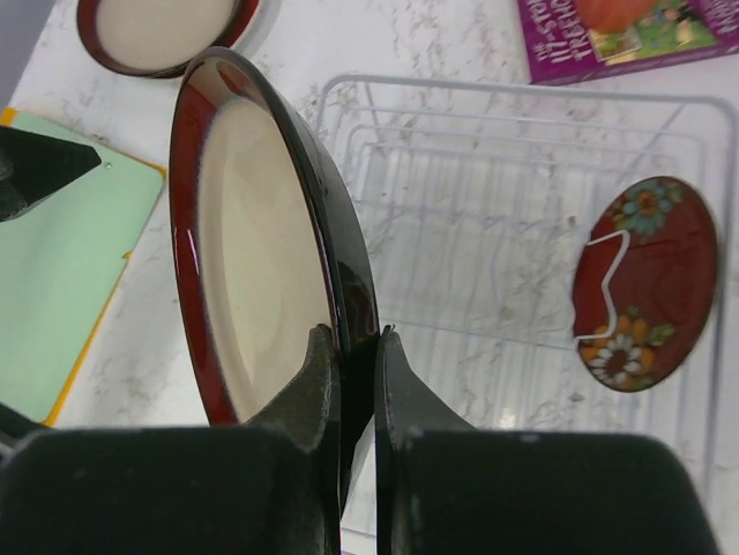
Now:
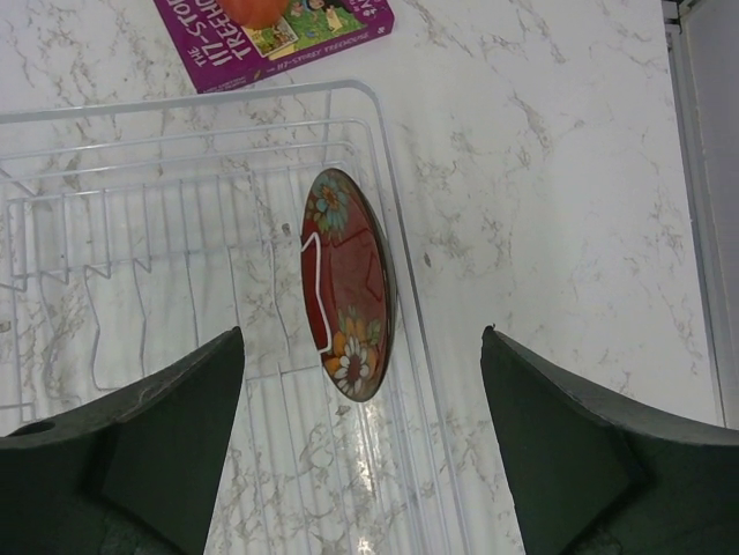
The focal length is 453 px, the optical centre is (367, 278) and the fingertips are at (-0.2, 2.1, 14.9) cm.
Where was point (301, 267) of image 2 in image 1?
[581, 259]
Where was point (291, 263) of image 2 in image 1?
[568, 252]
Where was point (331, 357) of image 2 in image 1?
[588, 346]
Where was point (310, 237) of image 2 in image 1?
[611, 233]
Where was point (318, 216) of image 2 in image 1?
[619, 217]
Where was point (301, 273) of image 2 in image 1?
[579, 264]
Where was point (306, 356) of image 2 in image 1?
[557, 337]
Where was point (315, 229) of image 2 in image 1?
[617, 228]
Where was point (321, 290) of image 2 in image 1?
[610, 283]
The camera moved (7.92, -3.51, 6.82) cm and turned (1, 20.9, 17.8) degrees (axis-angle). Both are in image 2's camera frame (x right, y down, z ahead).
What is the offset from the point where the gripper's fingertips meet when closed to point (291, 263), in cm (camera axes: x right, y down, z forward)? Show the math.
In image 1: (568, 252)
Lens distortion: small
Without the rotation = (568, 252) rotated by (-1, -20.9, -17.8) degrees = (379, 231)
Shift in x = 379 - 291 = 88 px
Pixels from centre = 379 - 367 = 12 px
Depth = (focal length * move right - pixels from centre * move ahead) / shift = (453 * 7.92 - 12 * 6.82) / 88 = (3587.76 - 81.84) / 88 = 3505.92 / 88 = 39.8 cm
Right of the camera = (x - centre x) * depth / focal length = (291 - 367) * 39.8 / 453 = -6.7 cm
Down from the camera = (y - centre y) * depth / focal length = (263 - 278) * 39.8 / 453 = -1.3 cm
From the fingertips = (right, down, depth) - fingertips = (-6.7, -1.3, 39.8) - (-0.2, 2.1, 14.9) = (-6.5, -3.4, 24.9) cm
Between the fingers? no
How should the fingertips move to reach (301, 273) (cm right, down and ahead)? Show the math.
In image 1: (579, 264)
Lens distortion: small
Without the rotation = (579, 264) rotated by (-1, -20.9, -17.8) degrees = (391, 239)
Shift in x = 391 - 301 = 90 px
Pixels from centre = 391 - 367 = 24 px
Depth = (focal length * move right - pixels from centre * move ahead) / shift = (453 * 7.92 - 24 * 6.82) / 90 = (3587.76 - 163.68) / 90 = 3424.08 / 90 = 38.0 cm
Right of the camera = (x - centre x) * depth / focal length = (301 - 367) * 38.0 / 453 = -5.5 cm
Down from the camera = (y - centre y) * depth / focal length = (273 - 278) * 38.0 / 453 = -0.4 cm
From the fingertips = (right, down, depth) - fingertips = (-5.5, -0.4, 38.0) - (-0.2, 2.1, 14.9) = (-5.3, -2.5, 23.1) cm
Between the fingers? no
